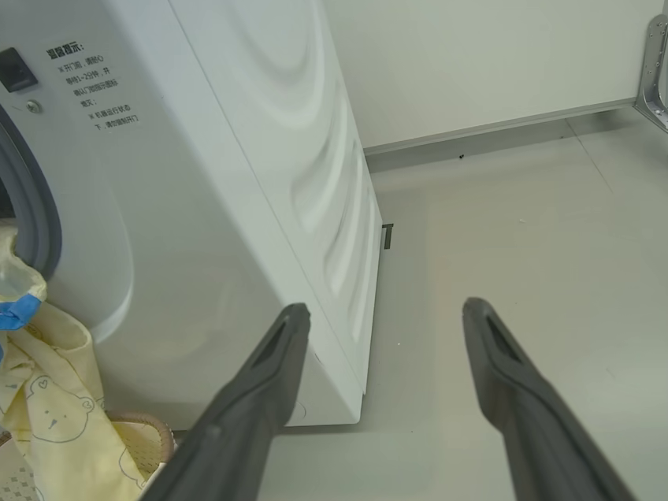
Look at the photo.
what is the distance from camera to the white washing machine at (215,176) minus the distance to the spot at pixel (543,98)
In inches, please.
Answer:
-20.6 in
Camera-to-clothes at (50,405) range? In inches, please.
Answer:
16.1 in
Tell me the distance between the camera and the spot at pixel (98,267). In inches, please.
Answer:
14.5 in
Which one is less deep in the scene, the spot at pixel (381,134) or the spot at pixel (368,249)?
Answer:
the spot at pixel (368,249)
